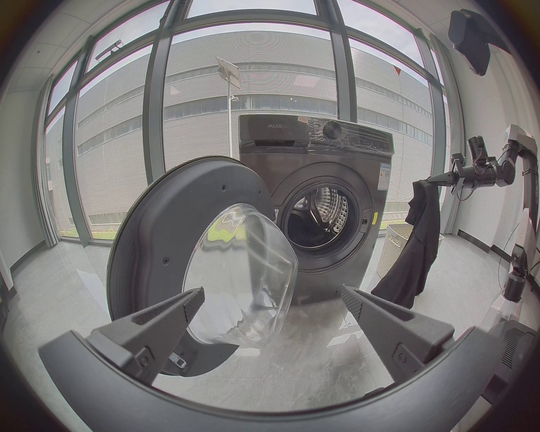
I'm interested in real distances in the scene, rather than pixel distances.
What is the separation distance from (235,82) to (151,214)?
1.23 metres

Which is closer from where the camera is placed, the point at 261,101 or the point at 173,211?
the point at 173,211

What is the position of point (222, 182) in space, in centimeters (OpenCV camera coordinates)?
(-7.1, -5.1, 21.3)

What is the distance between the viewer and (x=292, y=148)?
426 millimetres

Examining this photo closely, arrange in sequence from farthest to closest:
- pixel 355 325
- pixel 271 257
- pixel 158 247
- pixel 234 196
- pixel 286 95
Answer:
1. pixel 286 95
2. pixel 355 325
3. pixel 271 257
4. pixel 234 196
5. pixel 158 247

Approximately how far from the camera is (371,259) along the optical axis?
3.300ft

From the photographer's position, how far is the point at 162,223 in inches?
5.15

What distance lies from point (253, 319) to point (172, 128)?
4.372 feet

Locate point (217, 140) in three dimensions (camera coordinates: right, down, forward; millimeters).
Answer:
(-390, -568, 988)

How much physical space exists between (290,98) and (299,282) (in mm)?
1221

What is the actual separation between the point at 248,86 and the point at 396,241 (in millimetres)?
1433

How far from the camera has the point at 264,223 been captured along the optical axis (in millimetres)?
314

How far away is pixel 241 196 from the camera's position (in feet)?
0.89

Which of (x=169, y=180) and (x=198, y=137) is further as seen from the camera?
(x=198, y=137)

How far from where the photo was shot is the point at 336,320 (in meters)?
0.59

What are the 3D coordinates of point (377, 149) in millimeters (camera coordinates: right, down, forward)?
(399, -244, 435)

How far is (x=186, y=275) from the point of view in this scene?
0.536 feet

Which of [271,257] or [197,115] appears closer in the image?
[271,257]

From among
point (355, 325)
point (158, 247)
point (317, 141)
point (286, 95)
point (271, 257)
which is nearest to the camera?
point (158, 247)

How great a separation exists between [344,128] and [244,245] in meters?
0.48

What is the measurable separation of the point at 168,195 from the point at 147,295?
0.11 metres

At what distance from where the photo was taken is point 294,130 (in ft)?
1.33

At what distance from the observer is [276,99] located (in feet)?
2.98
